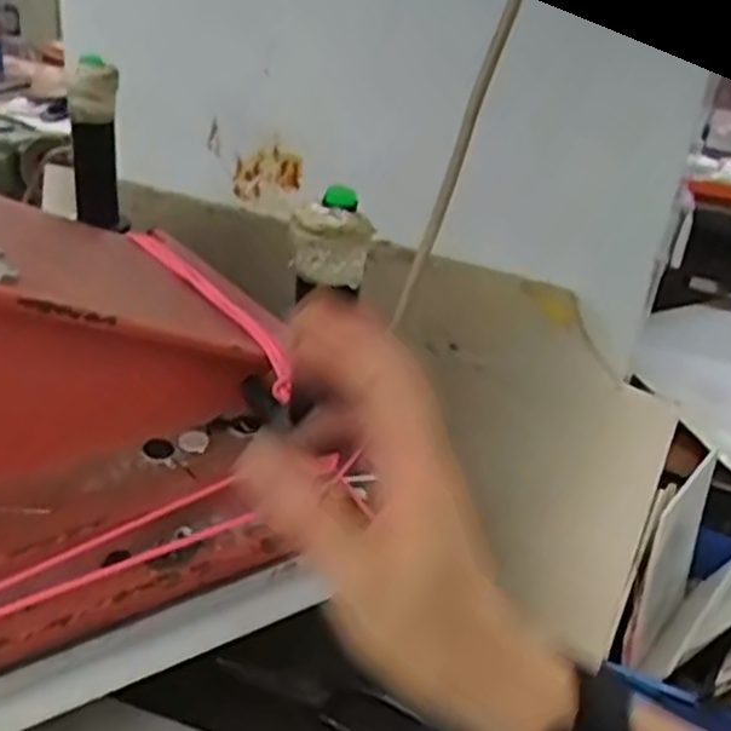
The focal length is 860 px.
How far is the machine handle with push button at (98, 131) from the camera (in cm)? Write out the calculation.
Edges: (91, 54), (96, 227)
Real size: about 13.1 cm
Size in the image = sqrt((96 - 91)^2 + (227 - 54)^2) = 173 px
Depth = focal length * real size / size in the image = 860 * 13.1 / 173 = 65.1 cm
